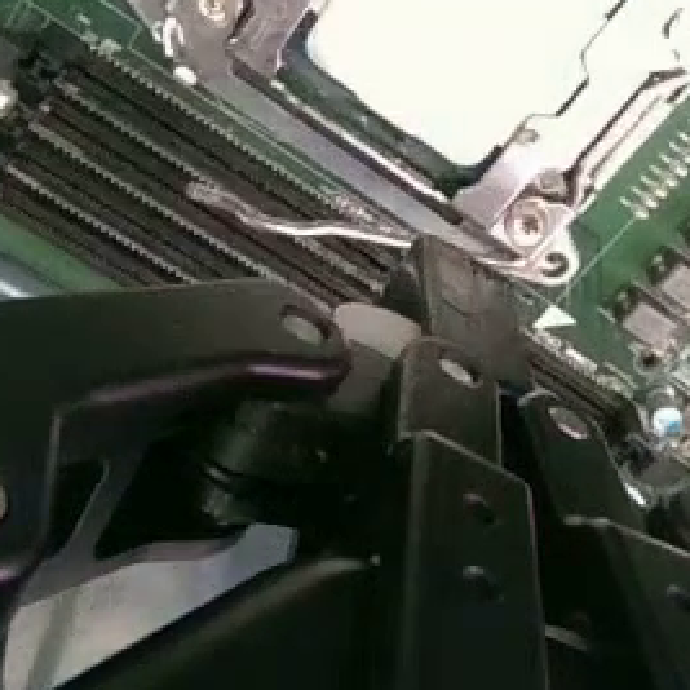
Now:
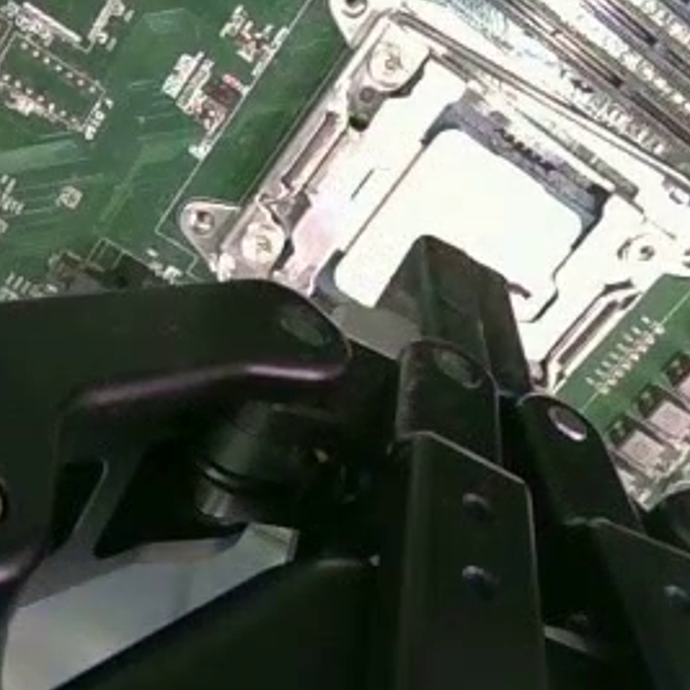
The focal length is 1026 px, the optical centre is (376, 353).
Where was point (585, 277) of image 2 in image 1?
[622, 59]
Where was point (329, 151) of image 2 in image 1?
out of view
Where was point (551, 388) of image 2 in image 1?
[577, 207]
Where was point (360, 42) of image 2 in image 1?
out of view
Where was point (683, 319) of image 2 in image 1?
out of view
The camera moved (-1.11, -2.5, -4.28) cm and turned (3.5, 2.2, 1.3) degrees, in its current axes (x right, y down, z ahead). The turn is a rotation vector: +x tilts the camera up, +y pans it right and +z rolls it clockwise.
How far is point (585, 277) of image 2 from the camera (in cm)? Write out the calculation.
Same point in image 1: (622, 59)
Lens distortion: small
With the camera's turn undone = (622, 59) rotated by (-3.5, -2.2, -1.3) degrees = (571, 123)
Shift in y = 123 - 277 = -154 px
Pixels from centre = 123 - 353 = -230 px
Depth = (focal length * move down - pixels from centre * move ahead) / shift = (1026 * (-2.5) - (-230) * (-4.28)) / (-154) = (-2565 - 984.4) / (-154) = -3549.4 / (-154) = 23.0 cm
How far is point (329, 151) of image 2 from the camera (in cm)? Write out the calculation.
Same point in image 1: out of view, so can't triangulate
Depth ~ 21.2 cm
